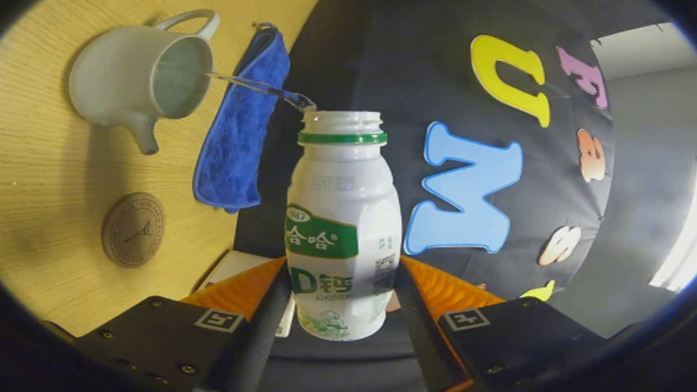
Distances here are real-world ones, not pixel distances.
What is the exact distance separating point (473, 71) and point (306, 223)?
2.446ft

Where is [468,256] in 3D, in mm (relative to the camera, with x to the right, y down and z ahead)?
(292, 165, 589)

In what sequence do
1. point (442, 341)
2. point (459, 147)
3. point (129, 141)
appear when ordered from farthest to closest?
point (459, 147), point (129, 141), point (442, 341)

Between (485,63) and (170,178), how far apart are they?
2.617ft

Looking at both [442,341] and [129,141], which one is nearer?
[442,341]

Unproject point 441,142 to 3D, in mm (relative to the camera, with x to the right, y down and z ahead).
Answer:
(205, -129, 550)

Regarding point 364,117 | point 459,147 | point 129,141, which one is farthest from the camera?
point 459,147

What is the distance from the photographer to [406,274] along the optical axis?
0.128 m

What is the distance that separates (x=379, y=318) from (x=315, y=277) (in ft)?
0.180

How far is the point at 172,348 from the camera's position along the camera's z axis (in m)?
0.051

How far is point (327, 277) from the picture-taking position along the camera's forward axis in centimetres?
11.6

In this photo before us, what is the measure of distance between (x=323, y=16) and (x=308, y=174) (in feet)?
2.318

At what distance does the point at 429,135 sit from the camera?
0.548 meters

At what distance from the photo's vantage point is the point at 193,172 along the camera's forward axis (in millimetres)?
273

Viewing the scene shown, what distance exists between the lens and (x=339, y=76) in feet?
2.027

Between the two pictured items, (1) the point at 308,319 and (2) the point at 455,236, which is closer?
(1) the point at 308,319

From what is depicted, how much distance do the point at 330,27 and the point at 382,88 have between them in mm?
241

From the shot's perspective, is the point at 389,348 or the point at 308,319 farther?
the point at 389,348

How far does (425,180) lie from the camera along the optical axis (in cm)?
55.5

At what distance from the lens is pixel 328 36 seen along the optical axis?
588 mm

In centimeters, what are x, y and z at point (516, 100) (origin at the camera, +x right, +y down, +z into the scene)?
(50.4, -30.7, 63.1)

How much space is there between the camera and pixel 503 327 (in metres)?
0.069

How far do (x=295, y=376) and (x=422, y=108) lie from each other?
0.819 metres
